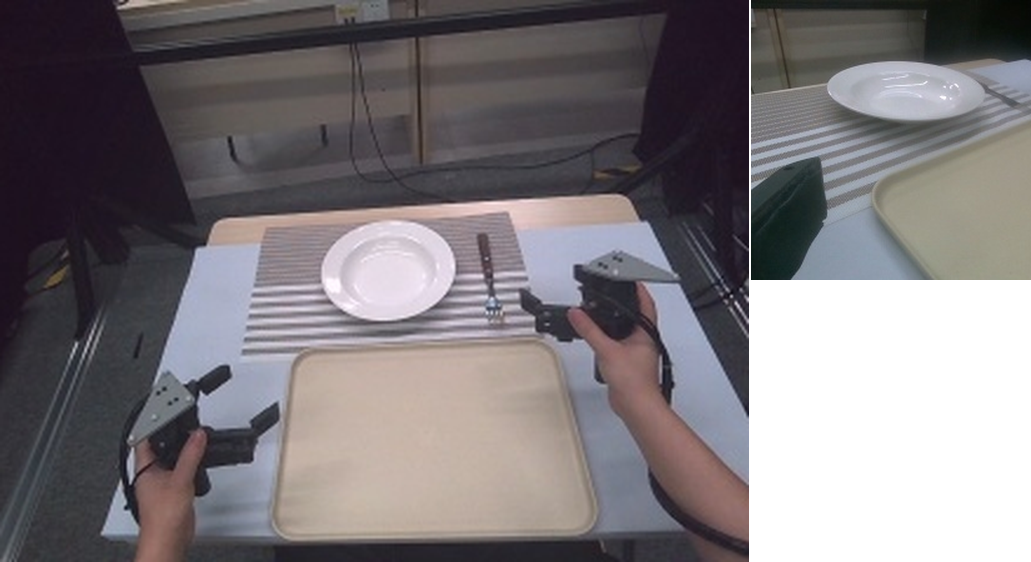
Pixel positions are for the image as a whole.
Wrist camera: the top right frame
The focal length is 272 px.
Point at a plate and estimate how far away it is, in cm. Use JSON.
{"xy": [902, 91], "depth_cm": 42.6}
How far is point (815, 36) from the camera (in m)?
1.389
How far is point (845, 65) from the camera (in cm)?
156.3
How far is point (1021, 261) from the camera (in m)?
0.192
